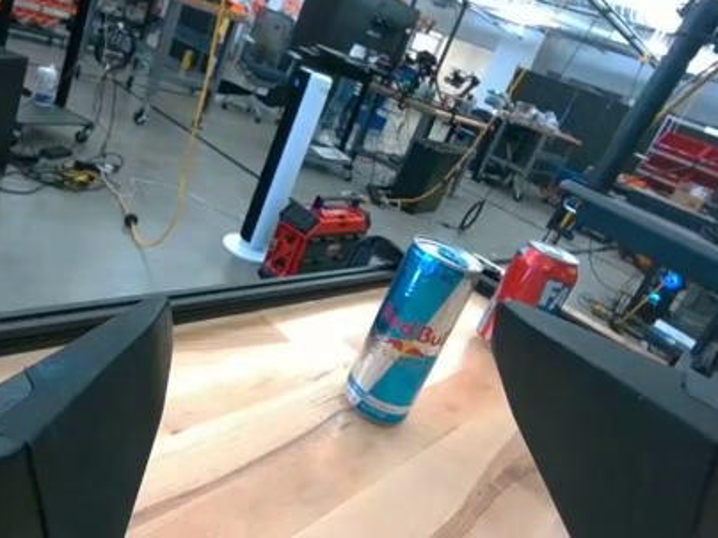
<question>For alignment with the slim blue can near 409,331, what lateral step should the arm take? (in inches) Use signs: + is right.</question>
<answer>+3.0</answer>
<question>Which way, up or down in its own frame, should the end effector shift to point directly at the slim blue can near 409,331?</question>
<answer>down</answer>
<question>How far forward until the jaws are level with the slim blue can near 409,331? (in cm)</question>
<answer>24.7</answer>
